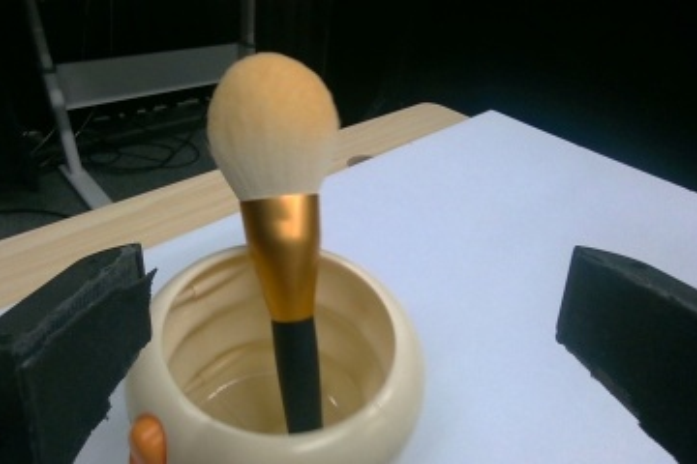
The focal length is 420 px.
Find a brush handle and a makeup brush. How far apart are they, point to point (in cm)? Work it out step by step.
Brush handle: at (293, 333), depth: about 15.5 cm
Makeup brush: at (272, 113), depth: about 13.7 cm
Offset in the image plane: about 7.7 cm
Depth offset = 15.5 - 13.7 = 1.8 cm
Distance = sqrt(offset in the image plane^2 + depth offset^2) = sqrt(7.7^2 + 1.8^2) = 7.9 cm
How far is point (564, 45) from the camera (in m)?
0.903
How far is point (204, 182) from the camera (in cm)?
42.0
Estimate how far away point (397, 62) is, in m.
1.425
